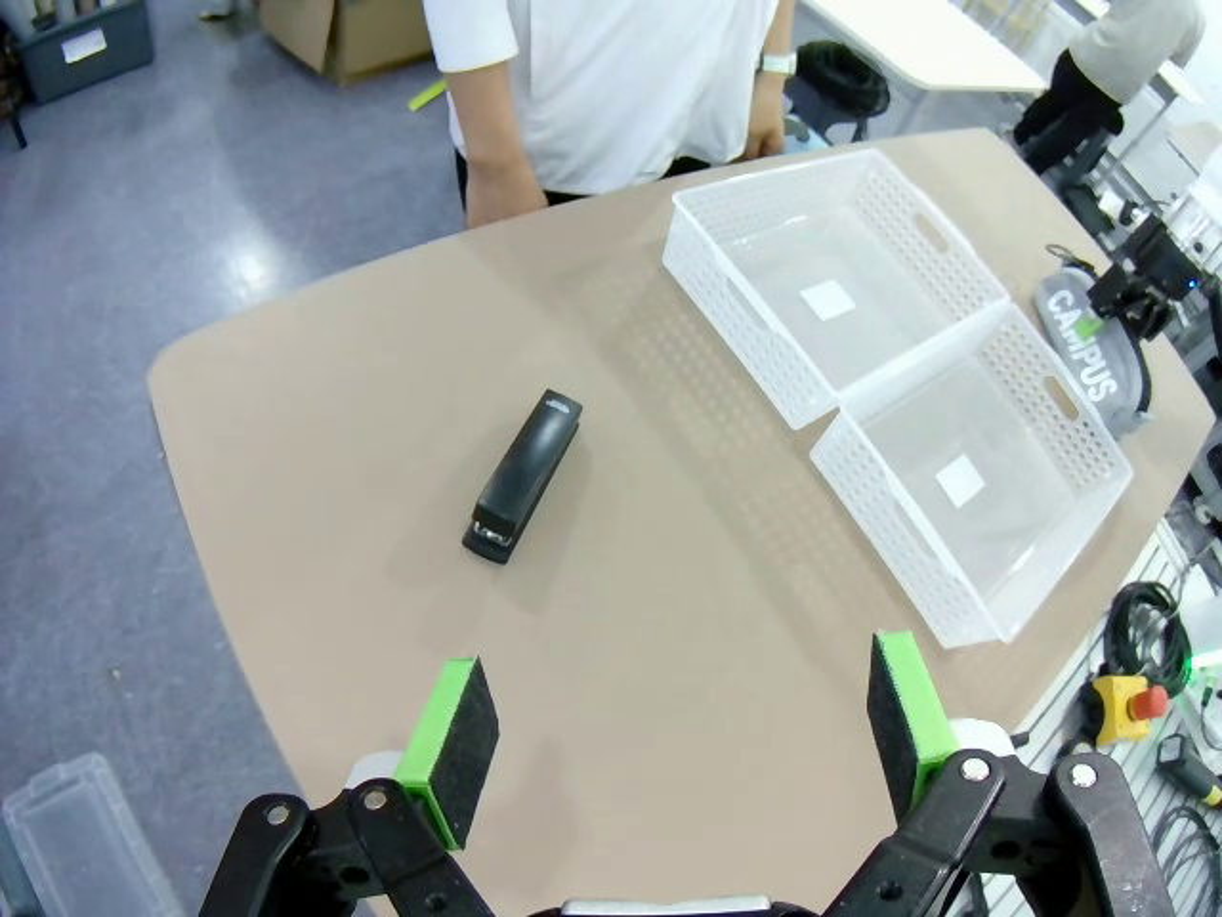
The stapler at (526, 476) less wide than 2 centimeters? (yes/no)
no

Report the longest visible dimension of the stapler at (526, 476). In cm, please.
12.0 centimeters

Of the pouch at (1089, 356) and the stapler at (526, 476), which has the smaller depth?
the stapler

